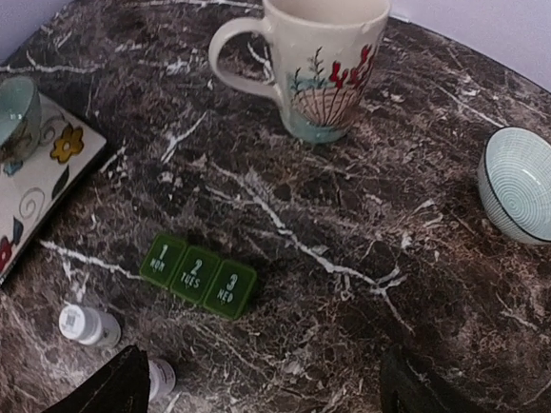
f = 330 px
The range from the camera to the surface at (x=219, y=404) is 21 cm.
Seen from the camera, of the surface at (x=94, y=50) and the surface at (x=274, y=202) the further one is the surface at (x=94, y=50).
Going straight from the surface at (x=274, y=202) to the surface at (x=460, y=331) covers 19 cm.
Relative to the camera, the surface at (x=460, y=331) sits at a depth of 23 cm.
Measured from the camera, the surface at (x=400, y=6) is 41 cm away.
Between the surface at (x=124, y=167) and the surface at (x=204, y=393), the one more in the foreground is the surface at (x=204, y=393).
